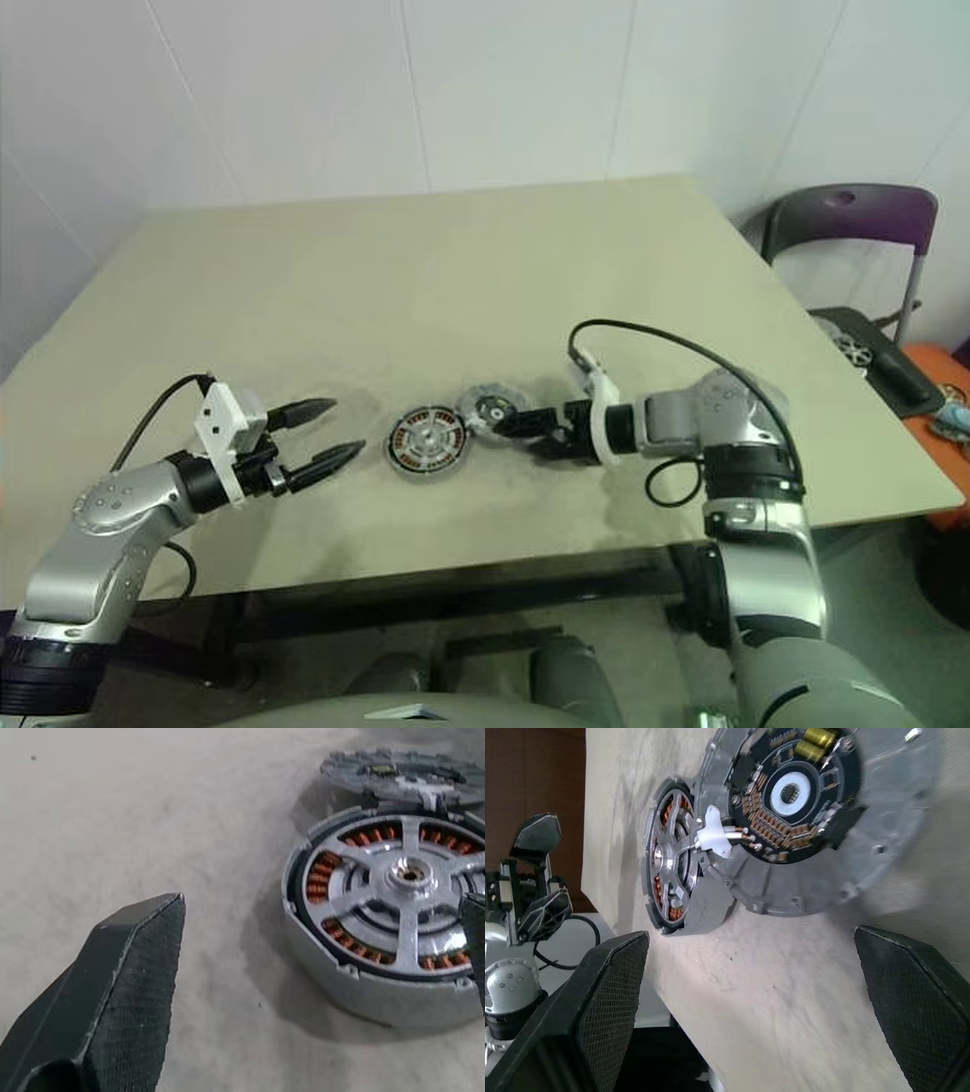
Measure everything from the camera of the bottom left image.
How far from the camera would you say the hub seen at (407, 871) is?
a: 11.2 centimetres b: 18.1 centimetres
b: 18.1 centimetres
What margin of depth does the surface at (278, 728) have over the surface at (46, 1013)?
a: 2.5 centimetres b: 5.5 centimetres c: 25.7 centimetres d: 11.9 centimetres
c: 25.7 centimetres
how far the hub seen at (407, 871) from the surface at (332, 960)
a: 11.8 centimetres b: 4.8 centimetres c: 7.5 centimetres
b: 4.8 centimetres
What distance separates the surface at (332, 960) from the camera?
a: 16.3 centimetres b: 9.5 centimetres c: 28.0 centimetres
a: 16.3 centimetres
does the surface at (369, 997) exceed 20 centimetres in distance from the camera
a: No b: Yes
a: No
